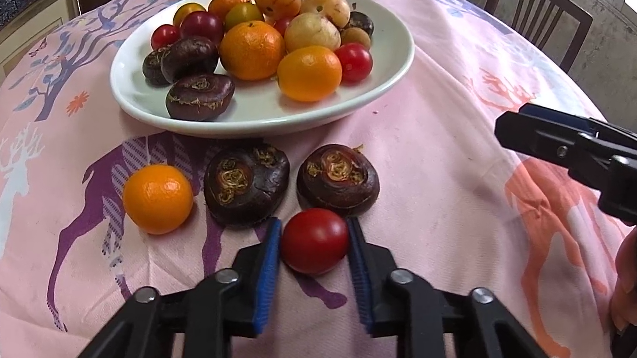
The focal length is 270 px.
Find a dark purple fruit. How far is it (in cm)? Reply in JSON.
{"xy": [337, 180], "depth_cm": 12.8}
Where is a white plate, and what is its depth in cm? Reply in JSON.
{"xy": [259, 110], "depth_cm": 17.3}
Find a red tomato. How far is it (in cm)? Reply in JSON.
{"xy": [315, 237], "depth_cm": 10.6}
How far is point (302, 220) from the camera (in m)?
0.11
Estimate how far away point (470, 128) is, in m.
0.17
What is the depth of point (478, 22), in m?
0.30
